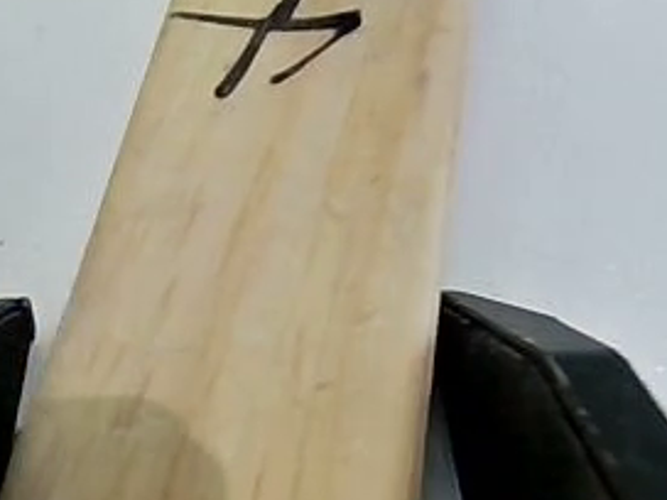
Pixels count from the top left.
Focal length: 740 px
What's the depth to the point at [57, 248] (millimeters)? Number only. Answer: 110
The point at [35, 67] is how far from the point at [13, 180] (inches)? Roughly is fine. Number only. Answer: 1
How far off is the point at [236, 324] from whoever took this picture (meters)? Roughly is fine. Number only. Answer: 0.08
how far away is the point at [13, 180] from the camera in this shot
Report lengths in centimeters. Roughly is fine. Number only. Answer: 11
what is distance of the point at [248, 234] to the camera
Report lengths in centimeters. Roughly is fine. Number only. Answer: 9
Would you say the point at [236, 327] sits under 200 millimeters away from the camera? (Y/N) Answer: Y
